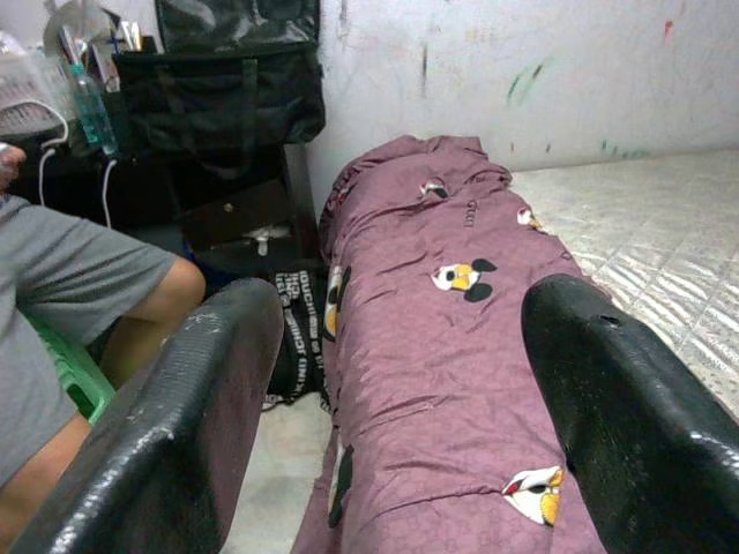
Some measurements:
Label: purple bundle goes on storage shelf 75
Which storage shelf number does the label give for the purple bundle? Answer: The label gives storage shelf 75 for the purple bundle.
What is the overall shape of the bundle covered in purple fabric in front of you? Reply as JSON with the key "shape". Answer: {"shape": "long and rounded, like a bolster"}
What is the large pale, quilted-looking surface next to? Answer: The wall
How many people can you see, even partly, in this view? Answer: You can see part of one person.
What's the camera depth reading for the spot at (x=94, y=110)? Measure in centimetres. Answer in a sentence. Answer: That's 119.2 cm.
